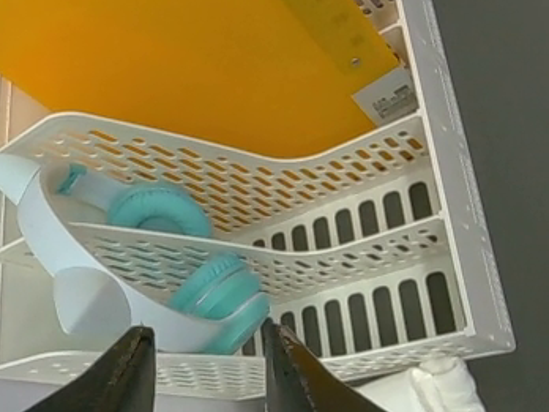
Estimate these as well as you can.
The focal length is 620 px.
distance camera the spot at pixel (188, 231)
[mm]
Roughly 483 millimeters.

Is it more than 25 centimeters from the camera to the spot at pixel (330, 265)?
Yes.

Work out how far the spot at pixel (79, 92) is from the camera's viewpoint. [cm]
Roughly 47.7 centimeters.

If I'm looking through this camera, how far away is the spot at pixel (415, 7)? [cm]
Roughly 53.2 centimeters.

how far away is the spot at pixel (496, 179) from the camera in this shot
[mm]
Roughly 506 millimeters.

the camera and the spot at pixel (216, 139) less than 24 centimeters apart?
No.

